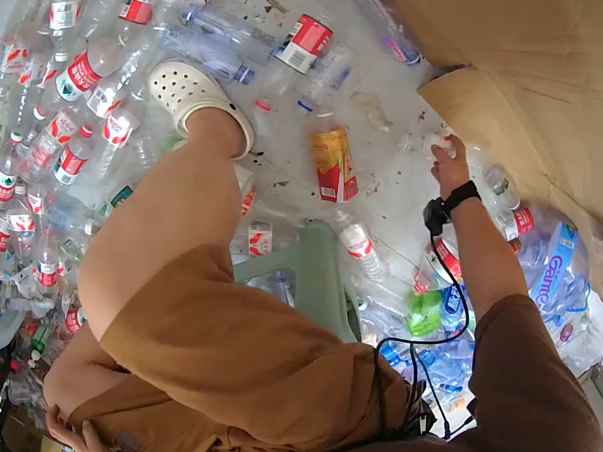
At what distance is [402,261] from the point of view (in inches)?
30.41

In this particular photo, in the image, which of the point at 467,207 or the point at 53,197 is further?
the point at 53,197

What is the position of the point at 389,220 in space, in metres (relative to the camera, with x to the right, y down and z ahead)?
(0.205, -0.010, 0.701)

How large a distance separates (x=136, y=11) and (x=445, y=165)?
1.988ft

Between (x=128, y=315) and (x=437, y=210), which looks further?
(x=437, y=210)

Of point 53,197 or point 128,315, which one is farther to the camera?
point 53,197

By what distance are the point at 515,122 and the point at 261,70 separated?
49.2 cm

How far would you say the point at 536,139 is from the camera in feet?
1.438

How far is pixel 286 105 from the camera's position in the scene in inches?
20.92

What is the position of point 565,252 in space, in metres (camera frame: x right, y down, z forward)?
(0.651, 0.085, 0.554)

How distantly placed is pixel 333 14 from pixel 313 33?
6.2 centimetres

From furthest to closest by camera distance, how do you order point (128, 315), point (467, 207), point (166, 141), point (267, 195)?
point (267, 195) > point (166, 141) > point (467, 207) > point (128, 315)

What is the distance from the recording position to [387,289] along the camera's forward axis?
80.1 cm

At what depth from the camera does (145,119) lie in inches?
20.82

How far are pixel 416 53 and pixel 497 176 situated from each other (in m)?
0.355

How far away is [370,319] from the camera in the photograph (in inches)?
33.51

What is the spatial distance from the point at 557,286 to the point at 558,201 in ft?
0.723

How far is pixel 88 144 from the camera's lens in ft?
1.688

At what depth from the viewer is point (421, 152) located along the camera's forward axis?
0.605 meters

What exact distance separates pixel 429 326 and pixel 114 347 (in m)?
0.881

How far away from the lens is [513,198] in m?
0.644

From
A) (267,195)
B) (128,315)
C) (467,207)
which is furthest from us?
(267,195)

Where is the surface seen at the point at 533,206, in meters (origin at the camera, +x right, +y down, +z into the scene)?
(0.635, -0.036, 0.667)
